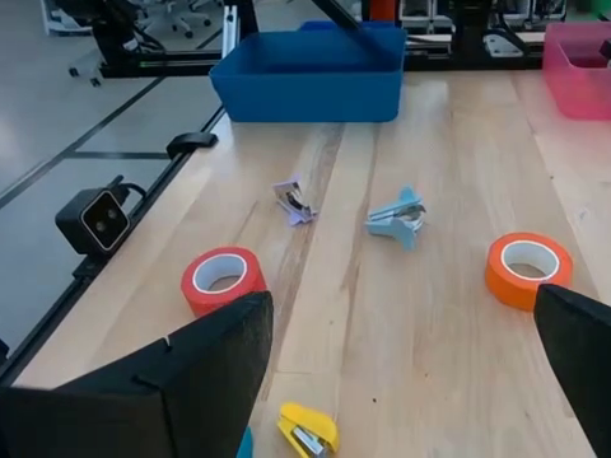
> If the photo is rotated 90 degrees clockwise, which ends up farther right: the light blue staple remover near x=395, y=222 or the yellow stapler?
the light blue staple remover
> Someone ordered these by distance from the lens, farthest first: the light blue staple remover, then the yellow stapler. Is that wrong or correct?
correct
